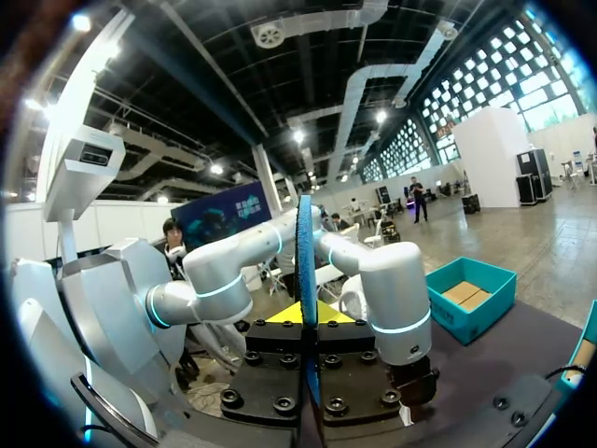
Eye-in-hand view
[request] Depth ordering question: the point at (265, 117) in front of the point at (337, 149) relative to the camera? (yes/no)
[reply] Yes.
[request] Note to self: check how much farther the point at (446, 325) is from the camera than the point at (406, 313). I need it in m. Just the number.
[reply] 0.30
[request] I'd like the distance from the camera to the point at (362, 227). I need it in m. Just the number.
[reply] 6.51
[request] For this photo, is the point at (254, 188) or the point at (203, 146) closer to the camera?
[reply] point at (254, 188)
